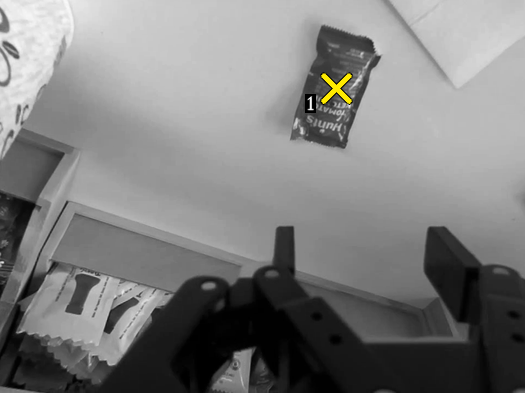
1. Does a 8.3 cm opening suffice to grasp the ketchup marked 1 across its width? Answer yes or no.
Yes
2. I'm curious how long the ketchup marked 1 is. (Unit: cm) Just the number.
6.4
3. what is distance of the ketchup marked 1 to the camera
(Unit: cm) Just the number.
22.0
